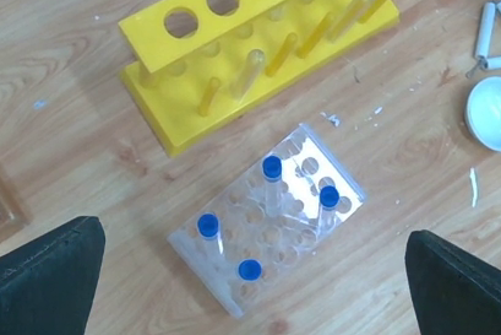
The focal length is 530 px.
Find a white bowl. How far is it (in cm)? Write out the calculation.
Location: (499, 111)
Edge pixels: (499, 77), (499, 151)
Apparent size = 151 - 77 = 74 px
Actual size ≈ 6.4 cm
Depth = focal length × actual size / apparent size = 530 × 6.4 / 74 = 45.8 cm
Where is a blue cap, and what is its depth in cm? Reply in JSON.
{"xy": [250, 270], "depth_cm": 32.5}
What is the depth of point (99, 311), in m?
0.379
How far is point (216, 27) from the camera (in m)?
0.338
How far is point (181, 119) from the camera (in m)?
0.402
